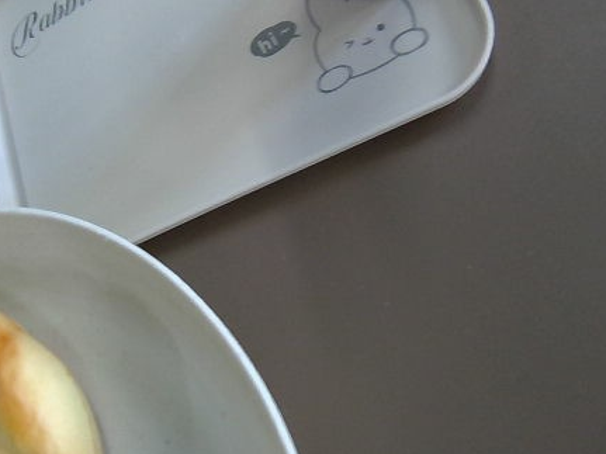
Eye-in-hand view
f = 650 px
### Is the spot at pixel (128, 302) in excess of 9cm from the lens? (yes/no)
Yes.

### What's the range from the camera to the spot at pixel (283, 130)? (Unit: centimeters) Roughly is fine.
33

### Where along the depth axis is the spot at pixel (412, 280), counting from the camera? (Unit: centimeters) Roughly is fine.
30

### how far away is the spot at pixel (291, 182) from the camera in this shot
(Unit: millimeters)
331

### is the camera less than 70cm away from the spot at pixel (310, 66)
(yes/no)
Yes.

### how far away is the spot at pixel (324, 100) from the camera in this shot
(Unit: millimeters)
326

